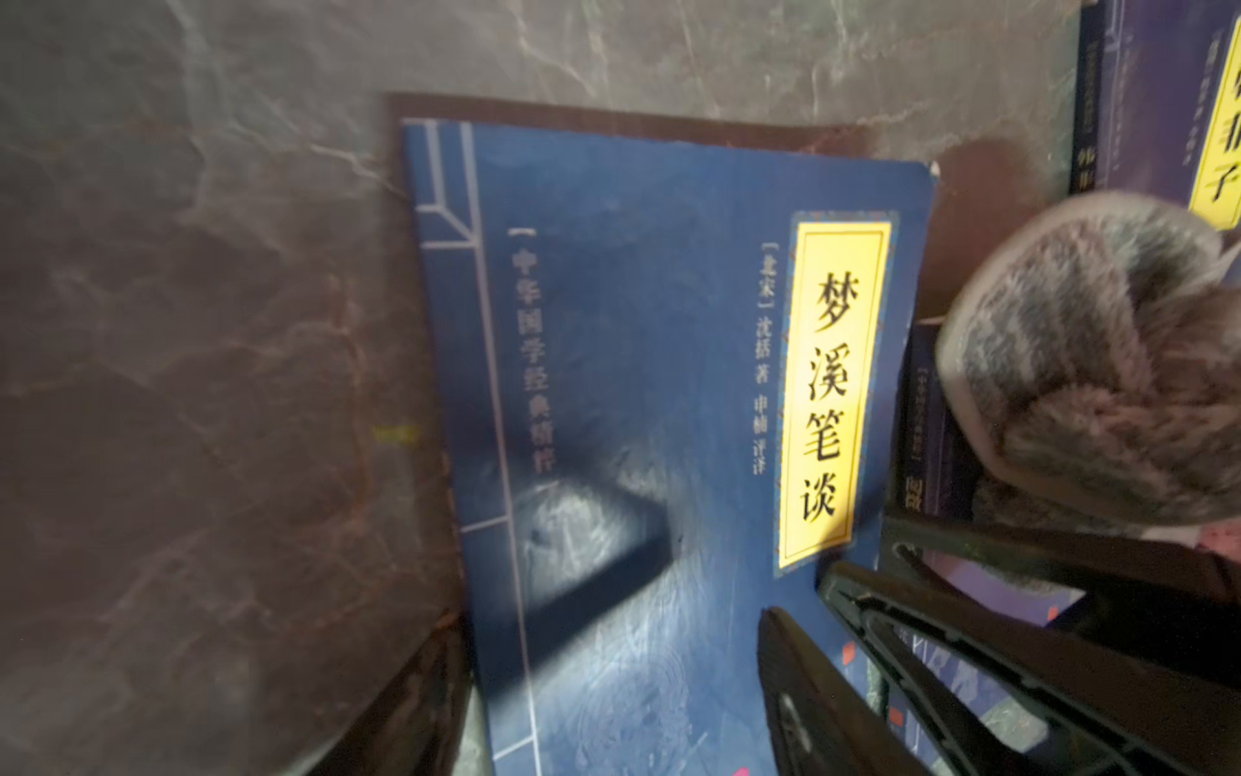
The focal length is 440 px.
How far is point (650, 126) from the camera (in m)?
0.101
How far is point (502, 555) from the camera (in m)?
0.091
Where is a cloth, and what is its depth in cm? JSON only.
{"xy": [1088, 350], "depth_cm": 14.4}
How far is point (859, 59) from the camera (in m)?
0.129
